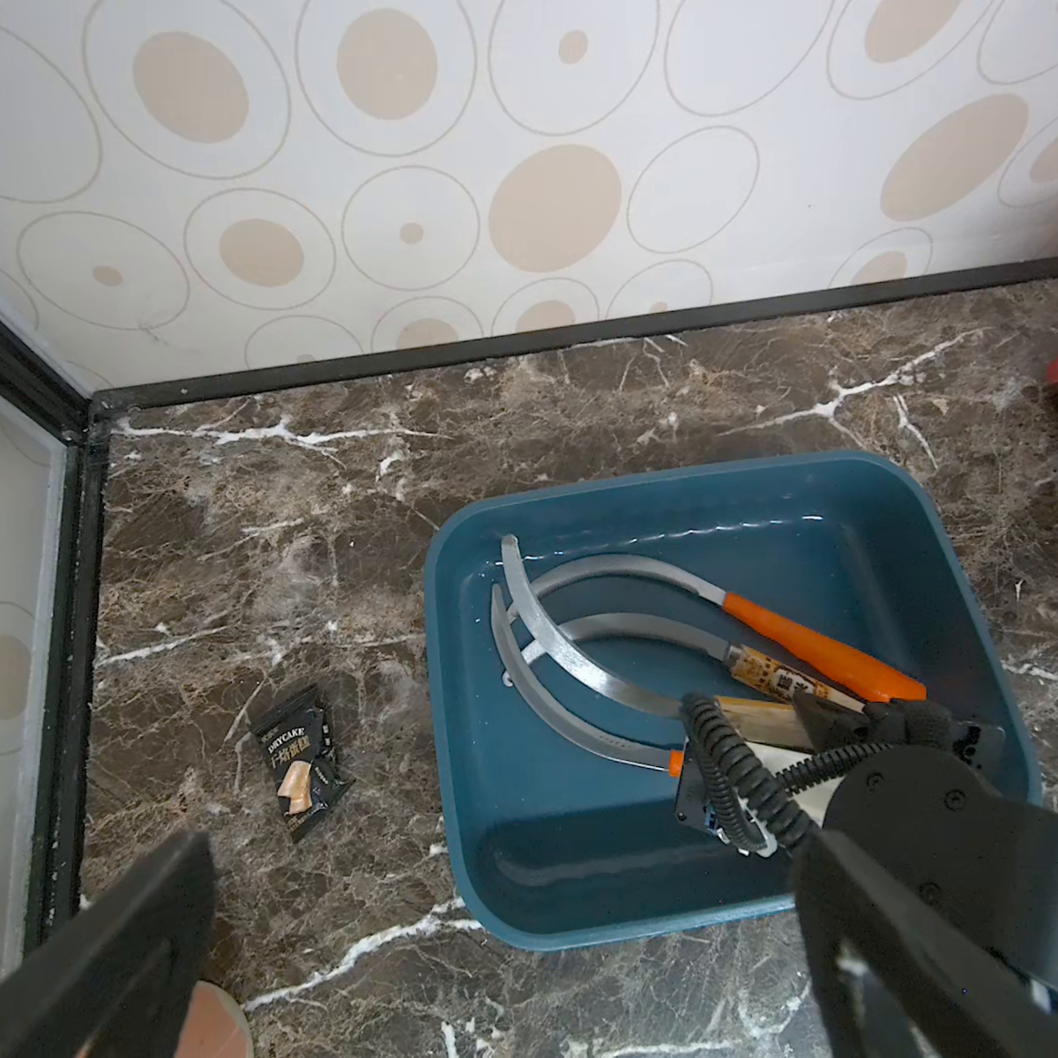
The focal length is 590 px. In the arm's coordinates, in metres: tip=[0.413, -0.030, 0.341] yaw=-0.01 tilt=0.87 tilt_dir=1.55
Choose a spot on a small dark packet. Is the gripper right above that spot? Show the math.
Small dark packet: at (310, 784)
Where the gripper would land: (499, 813)
Error right in the image ≈ -0.122 m
Error up in the image ≈ 0.017 m
Image right, in the arm's axes = (cos(yaw), sin(yaw)) = (cos(-0.01), sin(-0.01)) = (1.000, -0.010)
Image up, in the arm's axes = (-sin(yaw), cos(yaw)) = (0.010, 1.000)
Move = error right × image right + error up × image up = -0.122 × (1.000, -0.010) + 0.017 × (0.010, 1.000) = (-0.122, 0.018) m
Target = tip + move = (0.413, -0.030) + (-0.122, 0.018) = (0.291, -0.012) m
Length of the move = √((-0.122)² + 0.018²) = 0.123 m
Lined up (within 0.02 m)? 0.123 ≥ 0.02, so no
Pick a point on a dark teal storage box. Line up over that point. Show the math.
Dark teal storage box: at (575, 857)
Where the gripper would land: (499, 813)
Error right in the image ≈ 0.049 m
Error up in the image ≈ -0.025 m
Image right, in the arm's axes = (cos(yaw), sin(yaw)) = (cos(-0.01), sin(-0.01)) = (1.000, -0.010)
Image up, in the arm's axes = (-sin(yaw), cos(yaw)) = (0.010, 1.000)
Move = error right × image right + error up × image up = 0.049 × (1.000, -0.010) + (-0.025) × (0.010, 1.000) = (0.049, -0.025) m
Target = tip + move = (0.413, -0.030) + (0.049, -0.025) = (0.462, -0.055) m
Length of the move = √(0.049² + (-0.025)²) = 0.055 m
Lined up before moving (within 0.02 m)? 0.055 ≥ 0.02, so no
